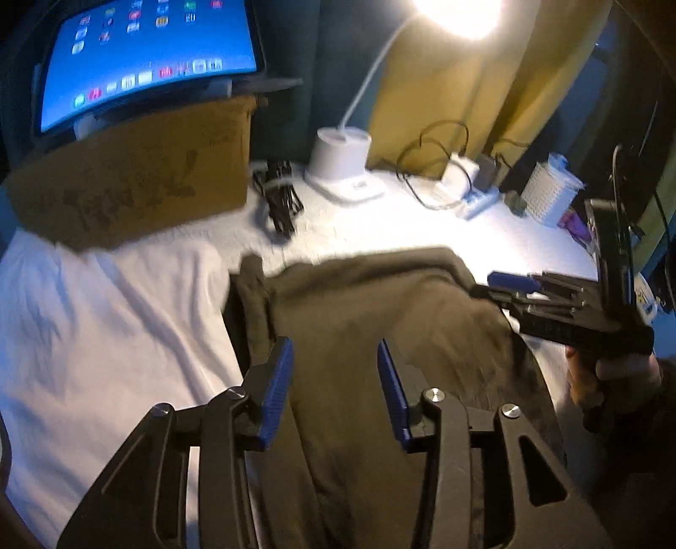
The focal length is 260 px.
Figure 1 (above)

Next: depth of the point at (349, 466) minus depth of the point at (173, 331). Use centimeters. -2.4cm.
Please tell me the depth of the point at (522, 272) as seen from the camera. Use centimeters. 32.0cm.
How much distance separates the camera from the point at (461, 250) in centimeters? 31.9cm.
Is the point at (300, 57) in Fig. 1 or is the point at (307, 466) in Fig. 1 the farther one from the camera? The point at (300, 57) in Fig. 1.
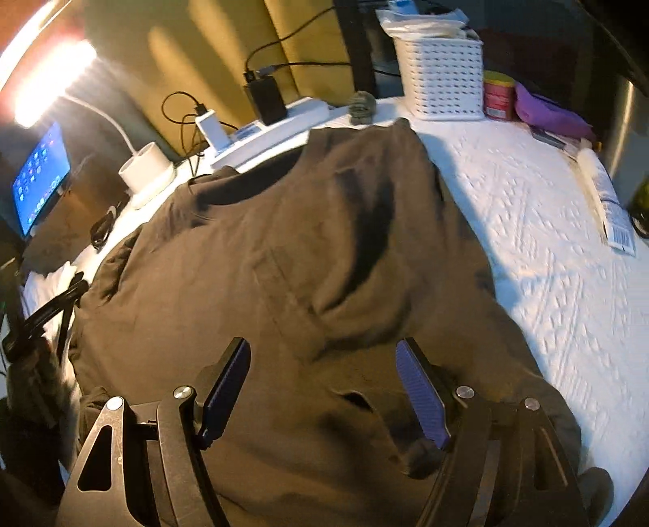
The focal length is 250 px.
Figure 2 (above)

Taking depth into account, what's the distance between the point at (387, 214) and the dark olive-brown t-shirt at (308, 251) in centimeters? 6.7cm.
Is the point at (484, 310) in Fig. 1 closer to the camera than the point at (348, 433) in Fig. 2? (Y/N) N.
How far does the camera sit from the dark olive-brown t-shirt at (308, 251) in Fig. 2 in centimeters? 18.7cm.
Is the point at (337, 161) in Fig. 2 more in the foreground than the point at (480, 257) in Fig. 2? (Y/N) N.
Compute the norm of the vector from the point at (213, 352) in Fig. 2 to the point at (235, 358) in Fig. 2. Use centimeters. 9.0cm.
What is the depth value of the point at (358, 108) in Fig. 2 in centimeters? 25.8cm.
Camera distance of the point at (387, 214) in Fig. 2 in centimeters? 18.0cm.
